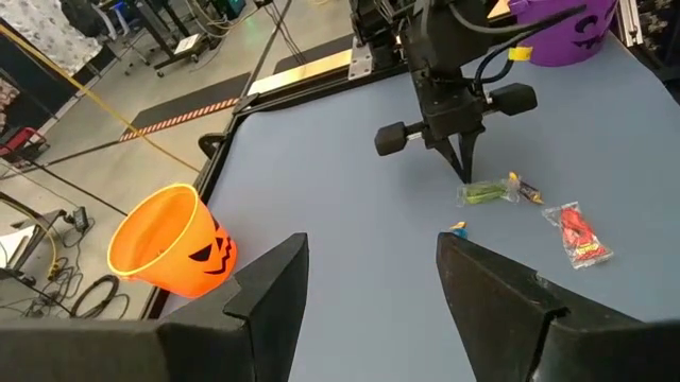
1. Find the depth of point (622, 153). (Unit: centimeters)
40.3 cm.
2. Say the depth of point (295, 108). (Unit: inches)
30.5 in.
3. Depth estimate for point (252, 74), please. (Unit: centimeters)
334.0 cm.
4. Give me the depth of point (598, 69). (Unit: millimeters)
506 mm.
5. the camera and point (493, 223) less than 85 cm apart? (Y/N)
Y.
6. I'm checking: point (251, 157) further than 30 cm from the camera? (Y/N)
Y.
